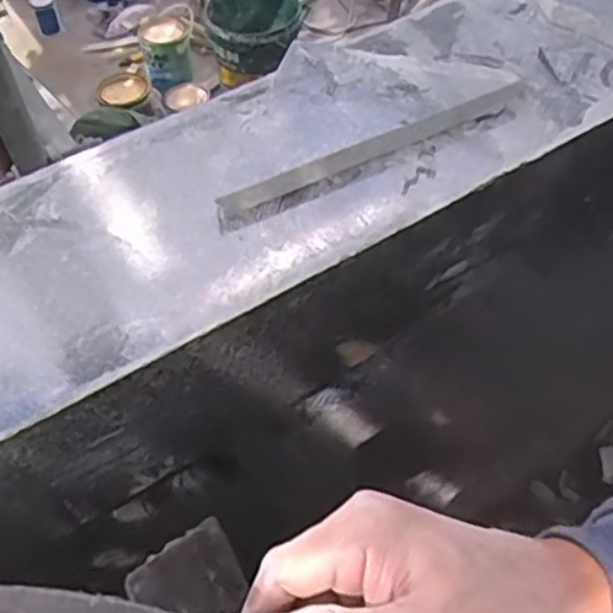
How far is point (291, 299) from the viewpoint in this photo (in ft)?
1.538

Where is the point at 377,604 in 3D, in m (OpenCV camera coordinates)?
(0.026, 0.108, 0.265)

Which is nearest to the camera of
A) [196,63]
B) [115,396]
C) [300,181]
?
[115,396]

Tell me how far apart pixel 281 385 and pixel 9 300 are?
20.1 centimetres

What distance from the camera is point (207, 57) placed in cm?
228.5

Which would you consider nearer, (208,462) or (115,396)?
(115,396)

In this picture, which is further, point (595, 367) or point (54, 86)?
point (54, 86)

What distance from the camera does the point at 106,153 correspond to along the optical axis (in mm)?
535

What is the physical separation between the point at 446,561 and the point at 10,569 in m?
0.357

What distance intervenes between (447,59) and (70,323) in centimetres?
35.1

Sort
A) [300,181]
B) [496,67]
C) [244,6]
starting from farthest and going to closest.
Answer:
[244,6] → [496,67] → [300,181]

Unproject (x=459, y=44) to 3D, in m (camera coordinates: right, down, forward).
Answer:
(0.124, -0.212, 0.579)

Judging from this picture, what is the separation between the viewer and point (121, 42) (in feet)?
7.445

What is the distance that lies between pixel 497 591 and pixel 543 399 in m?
1.199

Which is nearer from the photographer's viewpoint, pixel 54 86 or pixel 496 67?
pixel 496 67

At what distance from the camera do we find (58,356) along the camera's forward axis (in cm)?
43.4

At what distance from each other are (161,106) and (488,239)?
1738 millimetres

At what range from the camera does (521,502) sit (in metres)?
1.419

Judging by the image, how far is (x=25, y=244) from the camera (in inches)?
19.15

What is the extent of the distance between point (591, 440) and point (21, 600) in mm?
1361

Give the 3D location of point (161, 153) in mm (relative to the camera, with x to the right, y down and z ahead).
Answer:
(-108, -114, 530)

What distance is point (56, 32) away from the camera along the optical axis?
2376 millimetres

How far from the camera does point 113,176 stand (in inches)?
20.56
